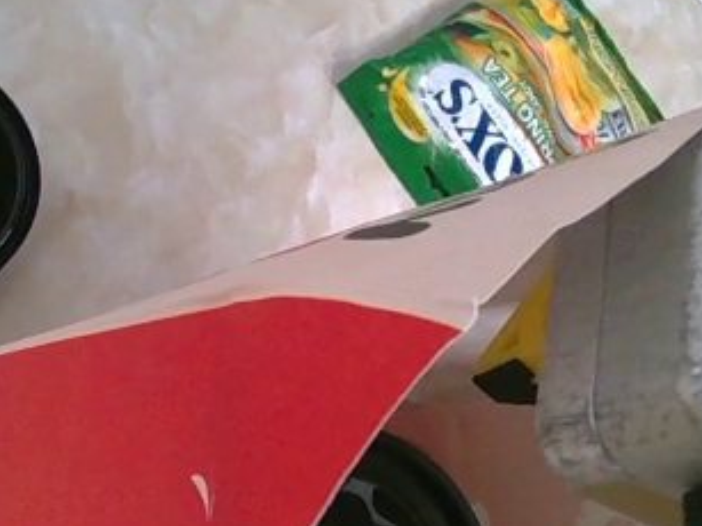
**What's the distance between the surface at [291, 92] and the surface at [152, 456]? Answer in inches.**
Approx. 13.7 in.

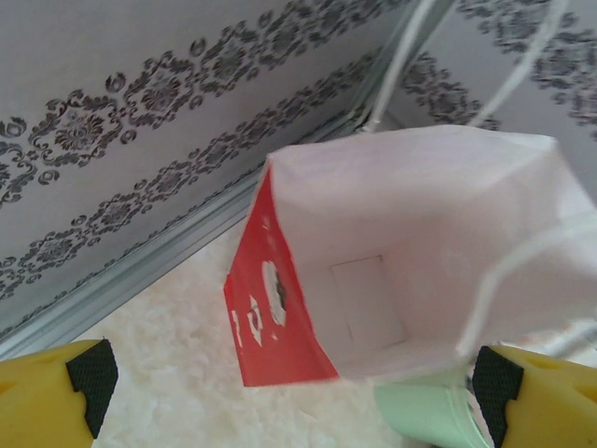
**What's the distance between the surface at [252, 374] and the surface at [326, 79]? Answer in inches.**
Approx. 13.5 in.

